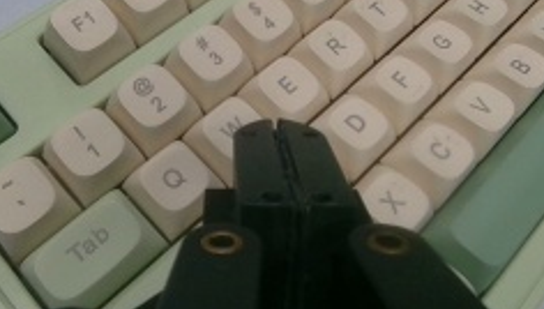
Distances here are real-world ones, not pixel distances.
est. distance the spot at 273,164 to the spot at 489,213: 2.5 in
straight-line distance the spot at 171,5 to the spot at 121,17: 0.5 in
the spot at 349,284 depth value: 2.8 in
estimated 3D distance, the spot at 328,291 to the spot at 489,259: 2.2 in
